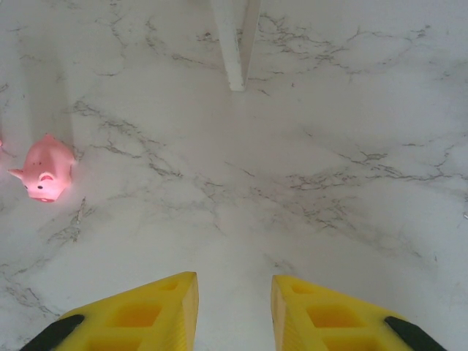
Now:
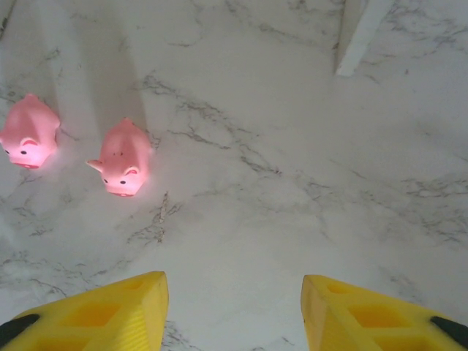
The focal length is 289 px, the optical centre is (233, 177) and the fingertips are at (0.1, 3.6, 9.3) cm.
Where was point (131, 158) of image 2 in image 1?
[48, 166]
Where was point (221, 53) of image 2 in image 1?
[139, 79]
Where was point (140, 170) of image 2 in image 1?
[57, 177]
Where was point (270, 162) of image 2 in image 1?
[174, 167]
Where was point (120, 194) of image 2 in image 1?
[41, 199]
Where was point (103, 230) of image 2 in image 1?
[27, 233]
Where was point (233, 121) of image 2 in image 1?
[145, 134]
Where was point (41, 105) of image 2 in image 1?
out of view
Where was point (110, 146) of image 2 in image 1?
[32, 157]
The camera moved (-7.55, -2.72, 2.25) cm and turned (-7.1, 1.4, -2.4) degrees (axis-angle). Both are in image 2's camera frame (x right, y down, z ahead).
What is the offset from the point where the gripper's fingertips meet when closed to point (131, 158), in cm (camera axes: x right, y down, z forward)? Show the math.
Same point in image 1: (48, 166)
Lens distortion: small
Corrected for the turn = (48, 166) rotated by (7.1, -1.4, 2.4) degrees = (37, 121)
Disparity in x = 37 - 131 = -94 px
Pixels from centre = 37 - 233 = -196 px
Depth = (focal length × move right - pixels from centre × move ahead) / disparity = (289 × (-7.55) - (-196) × 2.25) / (-94) = (-2181.95 - (-441)) / (-94) = -1740.95 / (-94) = 18.5 cm
Right of the camera = (x - centre x) × depth / focal length = (131 - 233) × 18.5 / 289 = -6.5 cm
Down from the camera = (y - centre y) × depth / focal length = (158 - 177) × 18.5 / 289 = -1.2 cm
From the fingertips = (right, down, depth) - fingertips = (-6.5, -1.2, 18.5) - (0.1, 3.6, 9.3) = (-6.6, -4.8, 9.2) cm
Would the fingertips close on that exact spot? no
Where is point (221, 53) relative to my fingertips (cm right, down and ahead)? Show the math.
Same point in image 1: (139, 79)
Lens distortion: small
Corrected for the turn = (139, 79) rotated by (7.1, -1.4, 2.4) degrees = (131, 32)
Disparity in x = 131 - 221 = -90 px
Pixels from centre = 131 - 233 = -102 px
Depth = (focal length × move right - pixels from centre × move ahead) / disparity = (289 × (-7.55) - (-102) × 2.25) / (-90) = (-2181.95 - (-229.5)) / (-90) = -1952.45 / (-90) = 21.7 cm
Right of the camera ≈ -1.0 cm
Down from the camera ≈ -9.5 cm
From the fingertips = (right, down, depth) - fingertips = (-1.0, -9.5, 21.7) - (0.1, 3.6, 9.3) = (-1.1, -13.1, 12.4) cm
Would the fingertips close on that exact spot? no
